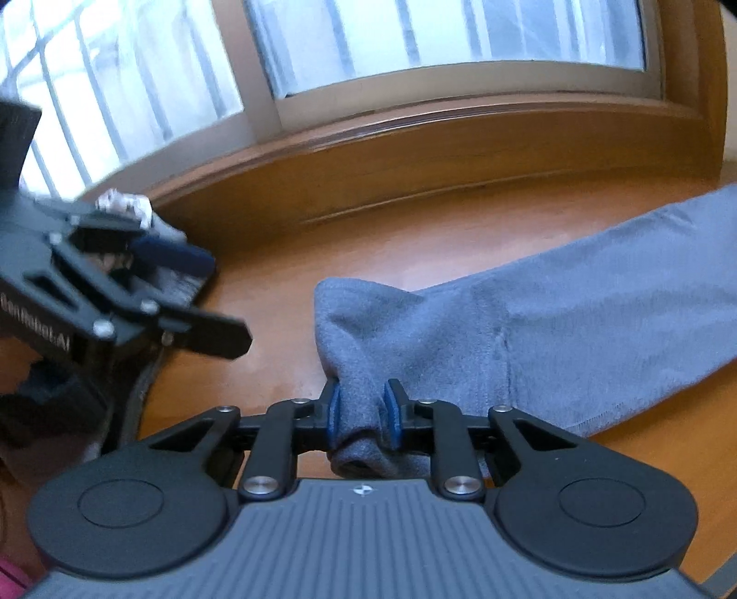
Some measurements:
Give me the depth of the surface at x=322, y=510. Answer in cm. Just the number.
5.4
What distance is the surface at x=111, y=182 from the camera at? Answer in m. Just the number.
0.436
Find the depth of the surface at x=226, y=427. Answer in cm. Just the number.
8.0
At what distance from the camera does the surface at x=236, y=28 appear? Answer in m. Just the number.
0.299
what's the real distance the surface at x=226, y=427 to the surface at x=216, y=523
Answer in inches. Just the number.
1.4
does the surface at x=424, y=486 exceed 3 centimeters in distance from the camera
yes
